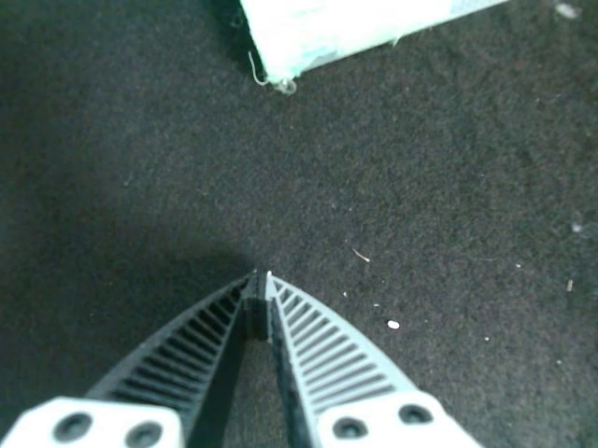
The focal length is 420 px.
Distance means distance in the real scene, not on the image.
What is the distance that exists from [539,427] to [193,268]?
125 millimetres

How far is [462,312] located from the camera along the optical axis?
0.14 metres

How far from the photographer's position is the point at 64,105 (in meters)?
0.15

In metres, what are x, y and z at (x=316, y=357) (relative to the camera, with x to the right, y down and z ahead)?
(0.006, 0.031, 0.095)

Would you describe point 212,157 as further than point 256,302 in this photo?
Yes

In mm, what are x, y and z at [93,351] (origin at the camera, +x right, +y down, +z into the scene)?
(-63, 42, 137)

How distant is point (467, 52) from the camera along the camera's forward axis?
0.15 meters

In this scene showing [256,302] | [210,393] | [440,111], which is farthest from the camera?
[440,111]

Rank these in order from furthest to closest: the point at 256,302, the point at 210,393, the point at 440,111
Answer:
1. the point at 440,111
2. the point at 256,302
3. the point at 210,393

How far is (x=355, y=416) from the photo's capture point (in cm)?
7.5

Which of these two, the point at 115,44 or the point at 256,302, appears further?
the point at 115,44

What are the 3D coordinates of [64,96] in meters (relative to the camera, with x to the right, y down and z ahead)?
(-0.080, -0.044, 0.153)

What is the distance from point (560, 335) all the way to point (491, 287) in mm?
29

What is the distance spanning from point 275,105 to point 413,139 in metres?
0.05

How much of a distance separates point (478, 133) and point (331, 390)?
10.5 centimetres

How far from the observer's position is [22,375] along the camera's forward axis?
0.14 meters

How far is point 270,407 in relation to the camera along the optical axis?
13.6 centimetres

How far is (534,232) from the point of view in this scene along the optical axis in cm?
14.4

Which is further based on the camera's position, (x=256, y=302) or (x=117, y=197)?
(x=117, y=197)

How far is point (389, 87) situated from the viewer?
5.90 inches

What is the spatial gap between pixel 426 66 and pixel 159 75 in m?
0.10

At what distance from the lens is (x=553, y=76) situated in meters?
0.15
